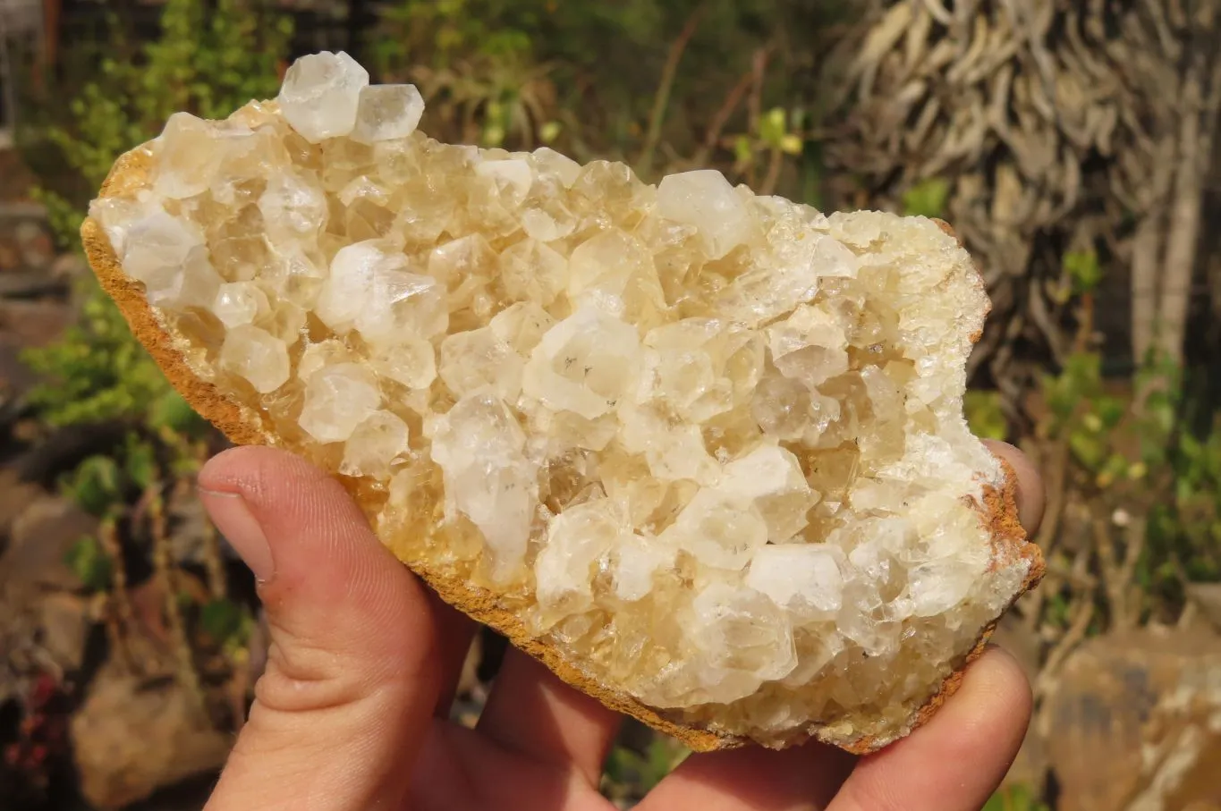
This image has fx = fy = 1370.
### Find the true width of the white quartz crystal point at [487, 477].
1.3 centimetres

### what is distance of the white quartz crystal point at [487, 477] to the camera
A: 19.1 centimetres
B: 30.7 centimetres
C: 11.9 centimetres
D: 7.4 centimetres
A

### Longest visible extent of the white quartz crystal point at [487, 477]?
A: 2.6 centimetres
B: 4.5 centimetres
A

